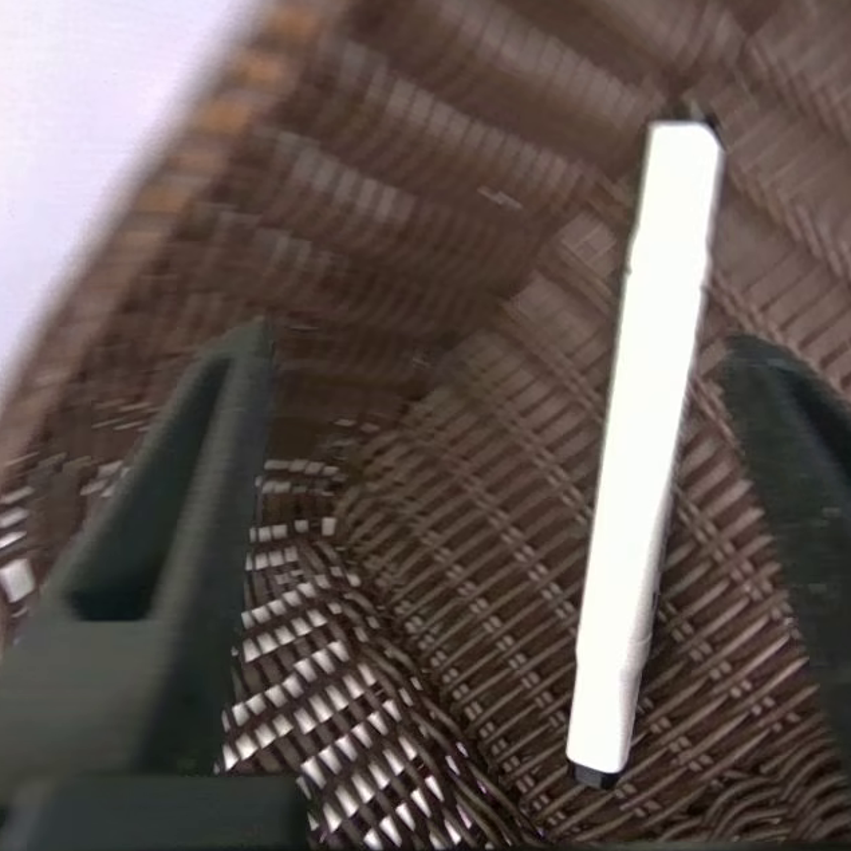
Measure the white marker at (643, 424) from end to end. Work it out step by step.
Actual size ≈ 16.3 cm
Edge pixels: (590, 784), (689, 122)
Size in the image = √((689 - 590)² + (784 - 122)²) = 669 px
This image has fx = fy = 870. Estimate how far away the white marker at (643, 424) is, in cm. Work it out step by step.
Distance = focal length × actual size / size in the image = 870 × 16.3 / 669 = 21.2 cm
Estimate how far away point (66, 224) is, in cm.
20.8
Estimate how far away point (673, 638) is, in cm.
20.7
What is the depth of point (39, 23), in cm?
17.7
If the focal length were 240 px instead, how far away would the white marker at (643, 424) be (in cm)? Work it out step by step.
Distance = focal length × actual size / size in the image = 240 × 16.3 / 669 = 5.8 cm
